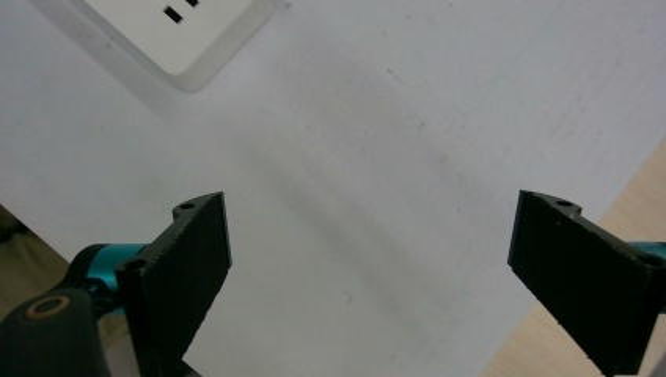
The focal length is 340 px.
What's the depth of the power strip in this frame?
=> ~20.3 centimetres
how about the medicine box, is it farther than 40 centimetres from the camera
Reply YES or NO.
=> no medicine box in this image
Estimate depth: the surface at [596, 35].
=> ~25.2 centimetres
